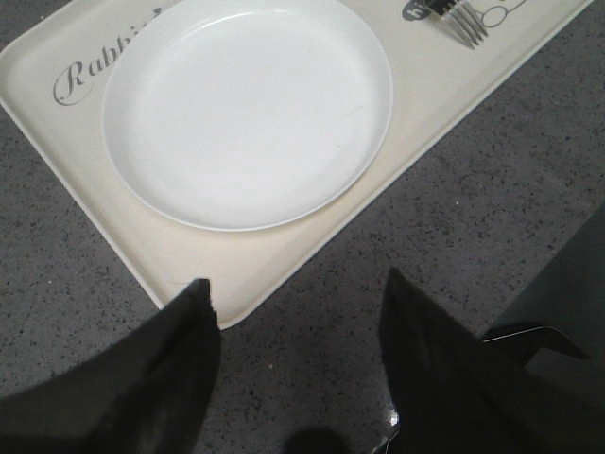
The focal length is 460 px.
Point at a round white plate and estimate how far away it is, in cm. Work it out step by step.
Location: (247, 108)
Endpoints: (103, 115), (389, 115)
Size in the image = 389 - 103 = 286 px
Physical size ≈ 18.3 cm
Depth = focal length × physical size / size in the image = 460 × 18.3 / 286 = 29.4 cm
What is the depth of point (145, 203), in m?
0.275
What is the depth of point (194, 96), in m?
0.321
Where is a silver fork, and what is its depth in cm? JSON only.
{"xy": [469, 24], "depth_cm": 32.5}
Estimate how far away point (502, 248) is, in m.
0.266
